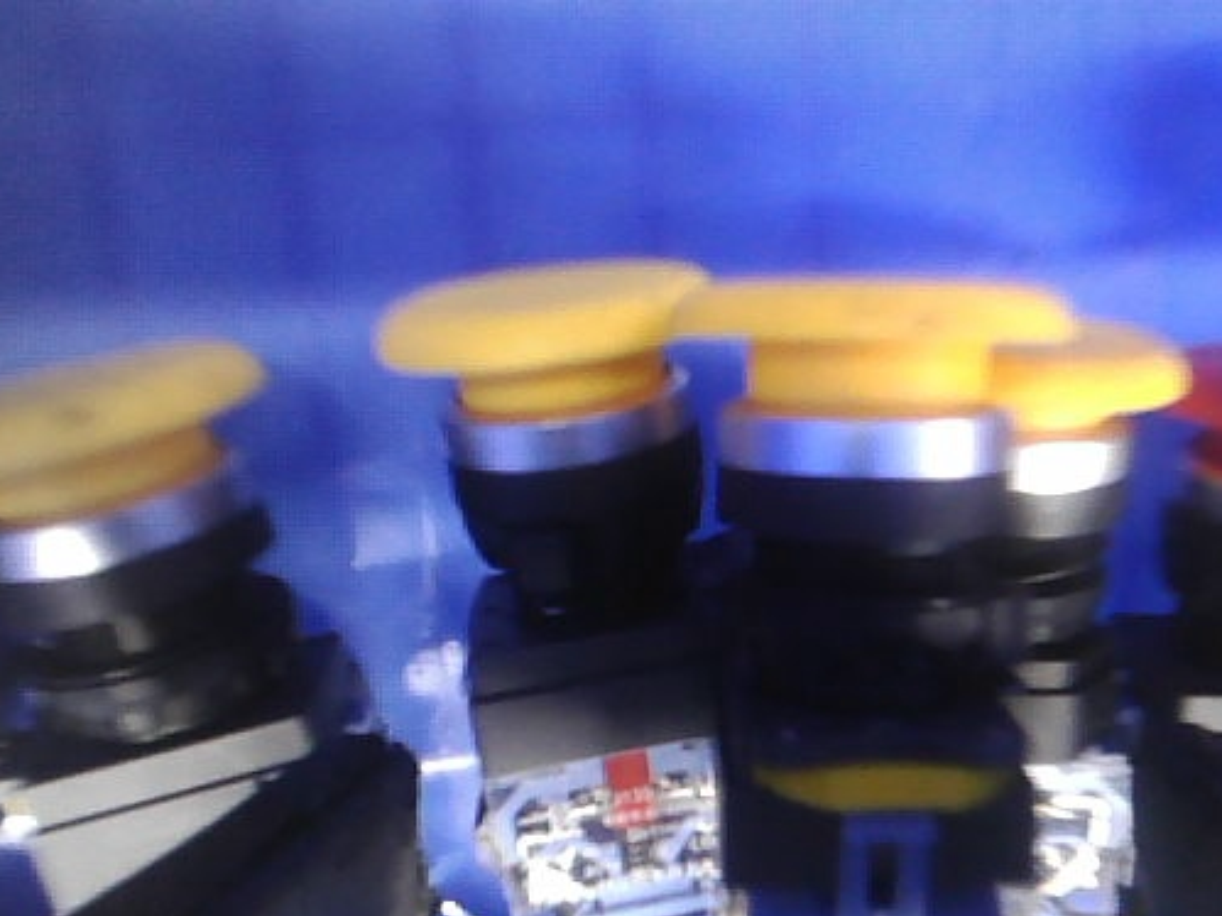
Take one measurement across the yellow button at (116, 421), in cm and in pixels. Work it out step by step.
Real size ≈ 1.5 cm
Edge pixels: (102, 358), (134, 501)
Size in pixels = √((134 - 102)² + (501 - 358)²) = 147 px
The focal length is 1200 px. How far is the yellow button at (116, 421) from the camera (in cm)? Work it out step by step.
Distance from the camera = focal length · real size / size in pixels = 1200 · 1.5 / 147 = 12.2 cm
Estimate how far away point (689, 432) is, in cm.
13.7
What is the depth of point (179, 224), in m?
0.143
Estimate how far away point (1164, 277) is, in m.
0.158
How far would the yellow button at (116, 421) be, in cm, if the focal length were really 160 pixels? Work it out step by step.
Distance from the camera = focal length · real size / size in pixels = 160 · 1.5 / 147 = 1.6 cm
